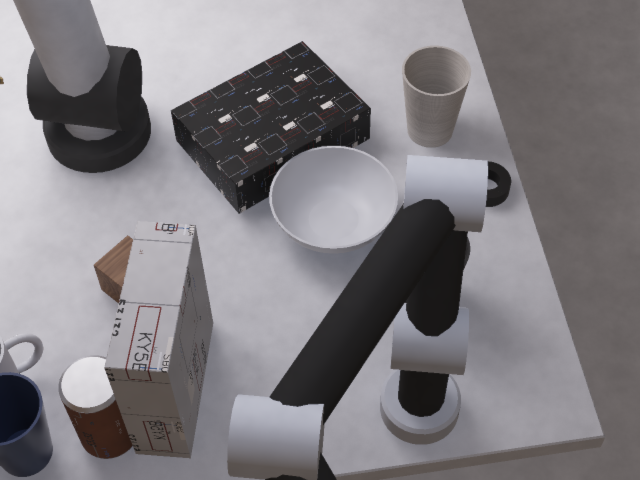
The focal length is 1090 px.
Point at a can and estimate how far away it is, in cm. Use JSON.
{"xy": [93, 408], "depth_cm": 109.6}
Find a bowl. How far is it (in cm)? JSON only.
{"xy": [333, 199], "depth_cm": 139.0}
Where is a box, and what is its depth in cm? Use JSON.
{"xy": [161, 339], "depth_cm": 104.9}
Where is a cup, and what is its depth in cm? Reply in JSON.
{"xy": [17, 420], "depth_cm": 119.6}
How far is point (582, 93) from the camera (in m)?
2.300
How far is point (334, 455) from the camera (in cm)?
119.3
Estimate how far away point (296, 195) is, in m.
1.380
